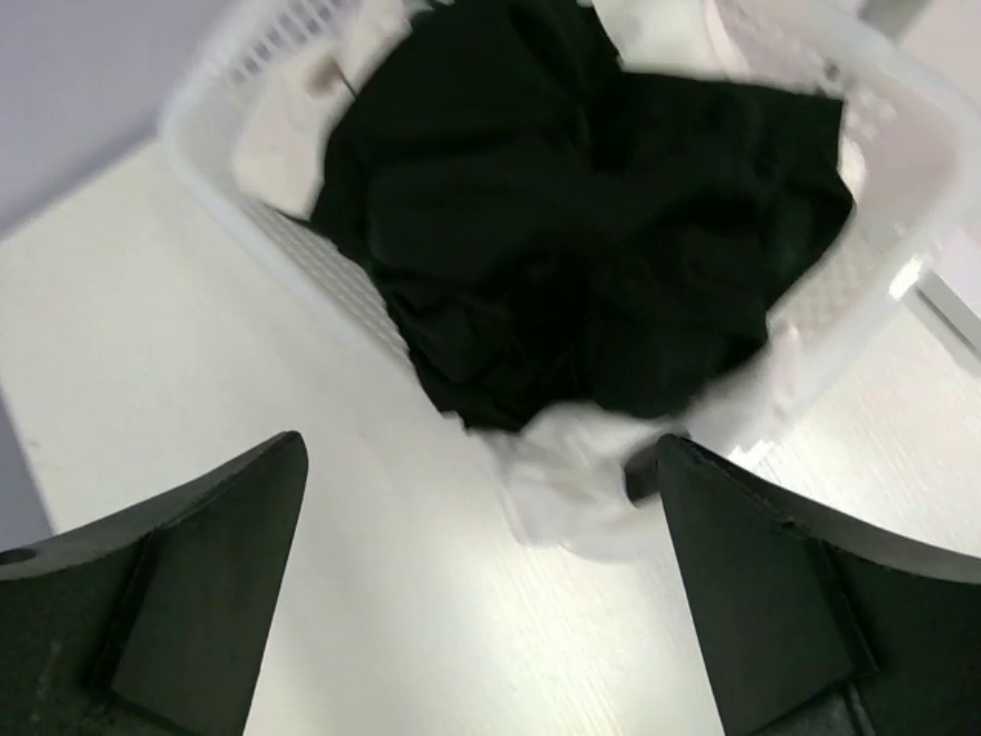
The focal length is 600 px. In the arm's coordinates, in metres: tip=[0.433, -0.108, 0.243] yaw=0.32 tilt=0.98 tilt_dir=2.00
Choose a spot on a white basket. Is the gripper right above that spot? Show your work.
White basket: at (914, 129)
Spot straight below the gripper: (526, 446)
Offset right in the picture: about 0.170 m
Offset up in the picture: about 0.143 m
Picture right, in the arm's axes = (cos(yaw), sin(yaw)) = (cos(0.32), sin(0.32)) = (0.949, 0.315)
Picture up, in the arm's axes = (-sin(yaw), cos(yaw)) = (-0.315, 0.949)
Move = offset right * picture right + offset up * picture up = 0.170 * (0.949, 0.315) + 0.143 * (-0.315, 0.949) = (0.116, 0.189) m
Target = tip + move = (0.433, -0.108) + (0.116, 0.189) = (0.549, 0.081) m
Distance to move = sqrt(0.116^2 + 0.189^2) = 0.222 m
Lined up (within 0.02 m)? 0.222 >= 0.02, so no
